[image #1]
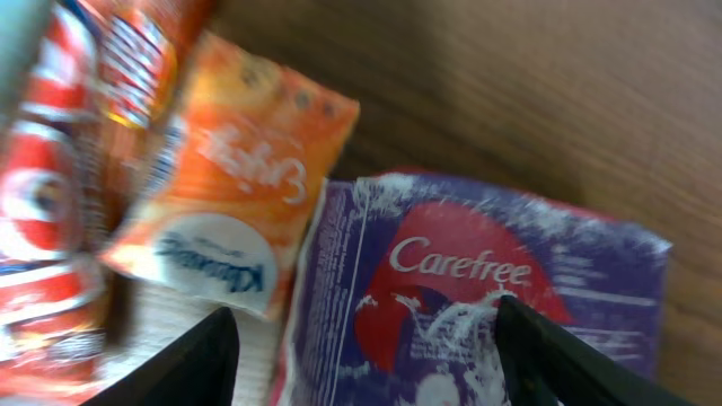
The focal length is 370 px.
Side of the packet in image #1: left.
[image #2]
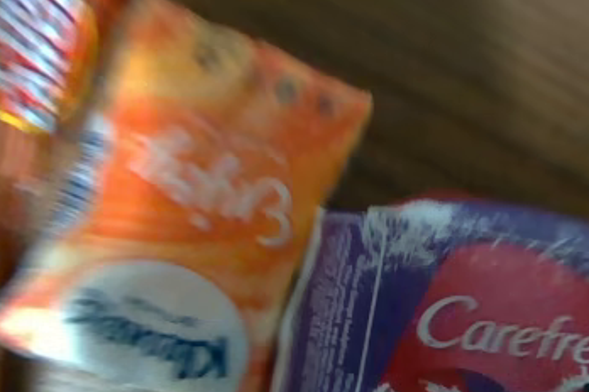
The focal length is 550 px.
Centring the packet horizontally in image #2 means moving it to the right.
